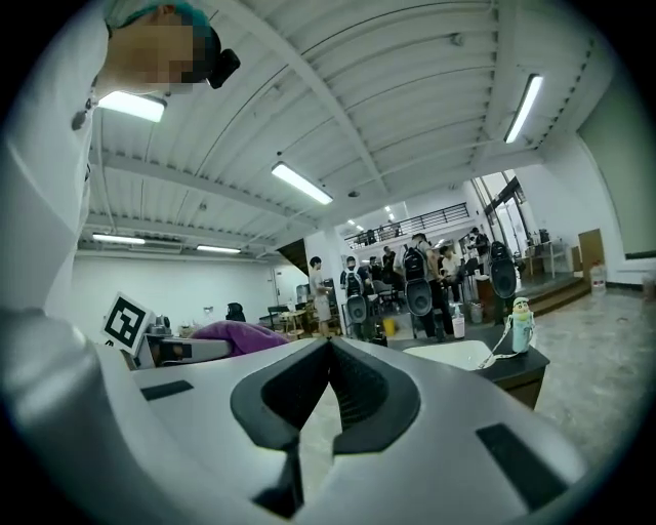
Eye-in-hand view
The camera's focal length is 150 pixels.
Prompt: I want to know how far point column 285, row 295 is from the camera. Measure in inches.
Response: 188.7in

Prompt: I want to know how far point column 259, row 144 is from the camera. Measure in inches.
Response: 58.3in

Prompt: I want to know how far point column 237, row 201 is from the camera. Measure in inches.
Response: 84.3in

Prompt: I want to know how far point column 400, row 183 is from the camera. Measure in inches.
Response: 108.4in

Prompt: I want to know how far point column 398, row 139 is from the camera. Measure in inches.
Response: 67.4in

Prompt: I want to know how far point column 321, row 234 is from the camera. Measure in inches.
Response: 155.8in

